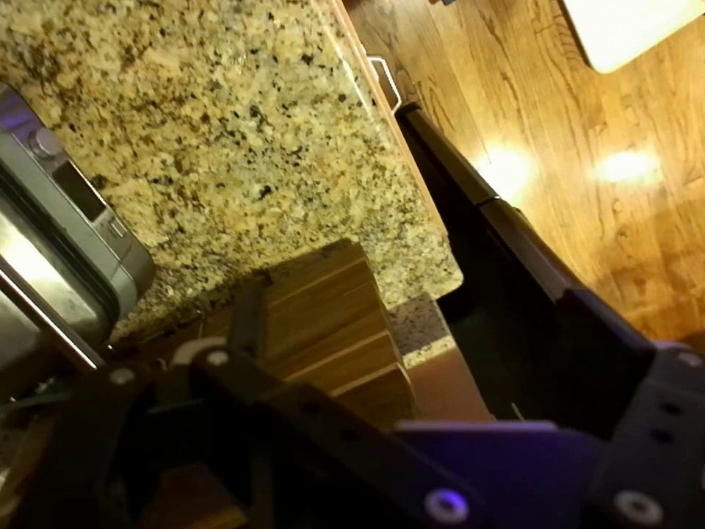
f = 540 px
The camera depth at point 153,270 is 662 mm.
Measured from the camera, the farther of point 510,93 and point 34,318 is point 510,93.
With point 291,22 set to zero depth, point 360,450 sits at -482 mm.
